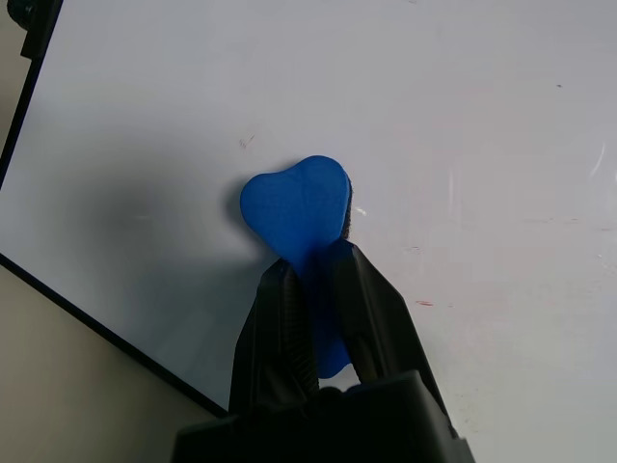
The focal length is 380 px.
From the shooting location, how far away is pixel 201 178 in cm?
16.5

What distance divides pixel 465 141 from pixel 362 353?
9.7cm

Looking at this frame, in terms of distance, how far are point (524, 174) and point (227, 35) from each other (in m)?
0.133

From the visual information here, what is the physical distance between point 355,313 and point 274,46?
0.121 m

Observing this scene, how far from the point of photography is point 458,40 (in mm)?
142

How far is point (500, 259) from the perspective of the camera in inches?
5.41

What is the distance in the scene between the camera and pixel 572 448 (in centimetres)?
13.3

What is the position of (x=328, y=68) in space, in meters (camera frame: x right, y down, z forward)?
(0.010, -0.066, 0.153)

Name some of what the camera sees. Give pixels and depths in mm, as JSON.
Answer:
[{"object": "blue eraser", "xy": [295, 204], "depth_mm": 127}]

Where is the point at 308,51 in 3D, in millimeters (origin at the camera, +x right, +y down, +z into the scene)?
(2, -73, 155)

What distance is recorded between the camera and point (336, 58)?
0.499 ft

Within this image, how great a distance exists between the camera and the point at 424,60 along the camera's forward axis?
145mm

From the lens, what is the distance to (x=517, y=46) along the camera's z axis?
13.8cm

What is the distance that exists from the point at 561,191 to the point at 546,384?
6.9cm

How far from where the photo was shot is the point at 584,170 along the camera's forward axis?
133mm
